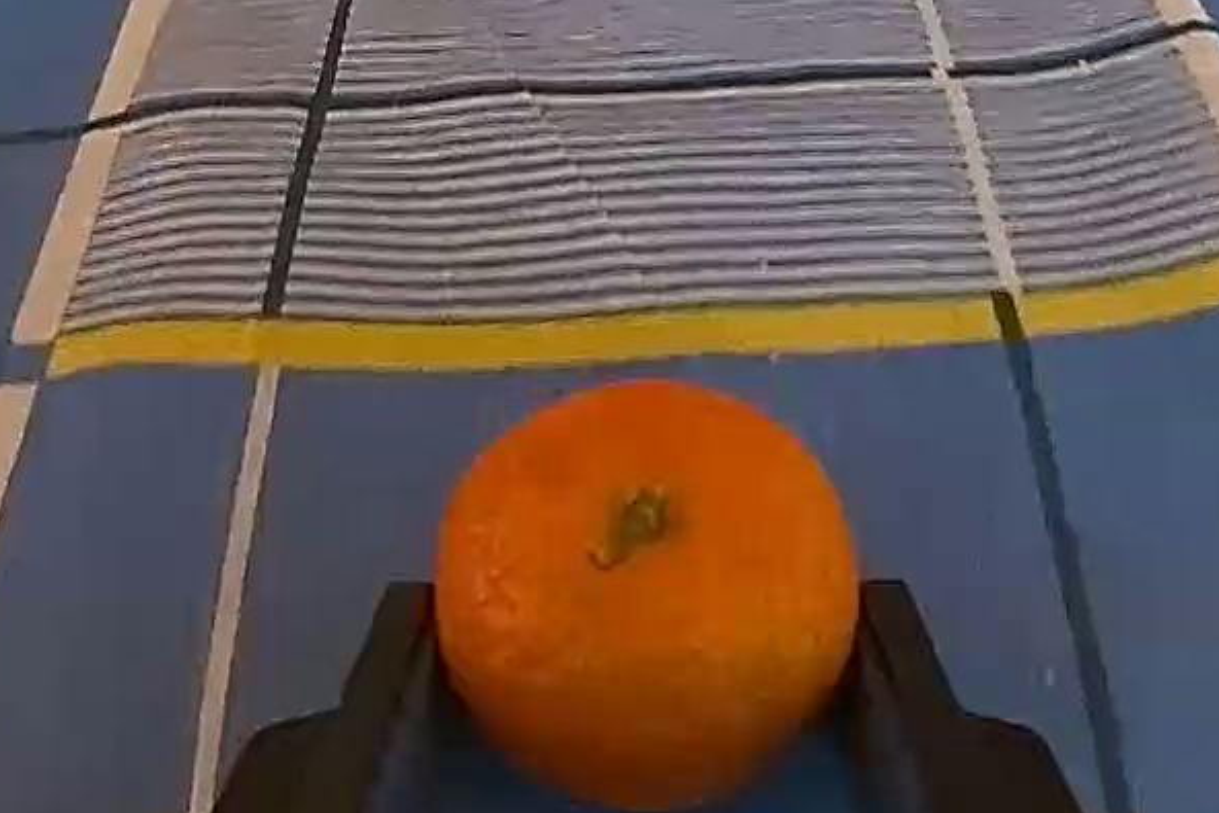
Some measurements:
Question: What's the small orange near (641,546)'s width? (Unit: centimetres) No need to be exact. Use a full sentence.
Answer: A gripper closing on the small orange near (641,546) needs an opening of about 4 centimetres.

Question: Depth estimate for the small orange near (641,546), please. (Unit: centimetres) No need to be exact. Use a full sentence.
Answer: Looking through the camera, the small orange near (641,546) is about 10 centimetres away.

